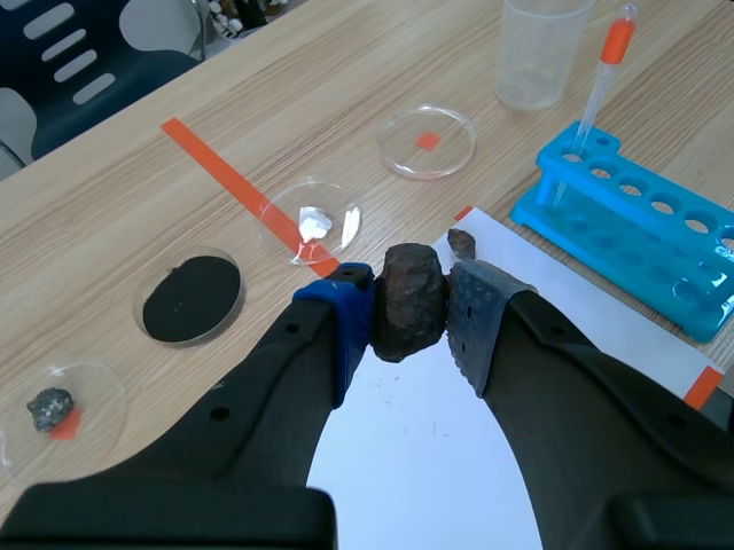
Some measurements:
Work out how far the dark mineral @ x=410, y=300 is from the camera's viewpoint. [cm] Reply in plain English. The camera is separated from the dark mineral @ x=410, y=300 by 12.3 cm.
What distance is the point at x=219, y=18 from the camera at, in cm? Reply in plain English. In this image, the depth of the point at x=219, y=18 is roughly 151.6 cm.
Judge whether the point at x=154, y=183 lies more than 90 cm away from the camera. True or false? False
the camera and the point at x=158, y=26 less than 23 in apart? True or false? False
